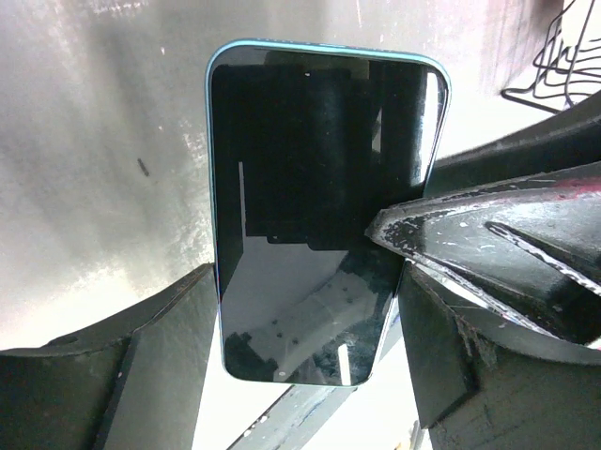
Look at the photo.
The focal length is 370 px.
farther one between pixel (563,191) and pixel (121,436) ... pixel (563,191)
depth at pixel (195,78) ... 14cm
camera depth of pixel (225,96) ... 11cm
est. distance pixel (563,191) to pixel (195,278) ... 11cm
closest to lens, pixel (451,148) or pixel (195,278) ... pixel (195,278)
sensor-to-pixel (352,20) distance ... 19cm
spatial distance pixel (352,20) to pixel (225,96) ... 12cm
